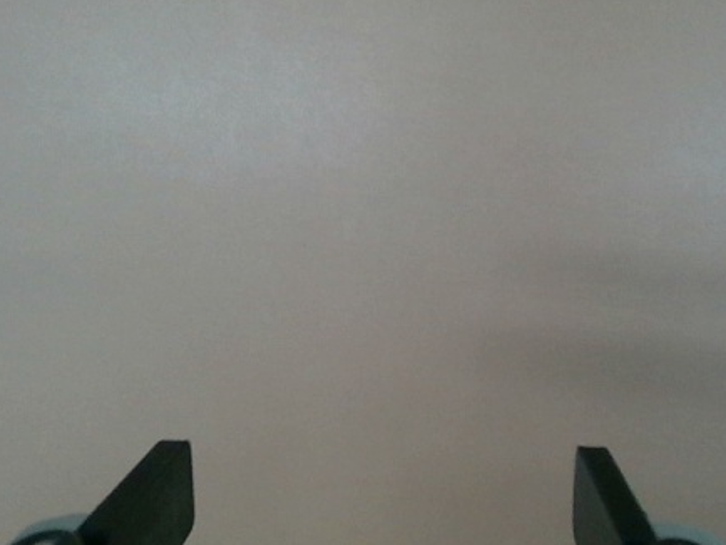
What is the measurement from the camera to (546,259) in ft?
2.00

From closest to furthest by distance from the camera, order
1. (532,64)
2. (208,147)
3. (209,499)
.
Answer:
1. (532,64)
2. (208,147)
3. (209,499)

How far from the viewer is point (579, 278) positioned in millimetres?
608

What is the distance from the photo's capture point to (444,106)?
59.8 centimetres

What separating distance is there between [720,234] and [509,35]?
0.28 m

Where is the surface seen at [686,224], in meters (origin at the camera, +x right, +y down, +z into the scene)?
(0.309, -0.045, 0.590)

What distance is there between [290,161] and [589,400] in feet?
1.22

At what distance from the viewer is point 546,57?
0.58m

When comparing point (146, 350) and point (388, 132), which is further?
point (146, 350)

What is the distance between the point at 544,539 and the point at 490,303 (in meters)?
0.25

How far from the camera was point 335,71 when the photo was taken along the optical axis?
605mm

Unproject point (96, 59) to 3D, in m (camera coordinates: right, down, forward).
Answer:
(-0.251, -0.203, 0.627)

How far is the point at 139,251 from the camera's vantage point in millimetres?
651

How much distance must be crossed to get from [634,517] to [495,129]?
51.8 cm

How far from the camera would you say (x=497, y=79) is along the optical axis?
23.20 inches

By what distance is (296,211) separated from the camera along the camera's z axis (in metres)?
0.63

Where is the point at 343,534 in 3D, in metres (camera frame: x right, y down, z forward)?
(-0.018, 0.263, 0.671)

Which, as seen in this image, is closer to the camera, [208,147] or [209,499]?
[208,147]

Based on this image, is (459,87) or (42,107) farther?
(42,107)

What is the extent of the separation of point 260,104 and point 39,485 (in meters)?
0.45

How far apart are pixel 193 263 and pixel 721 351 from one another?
521mm

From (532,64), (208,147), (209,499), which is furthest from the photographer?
(209,499)

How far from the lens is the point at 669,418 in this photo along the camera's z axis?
61.8cm
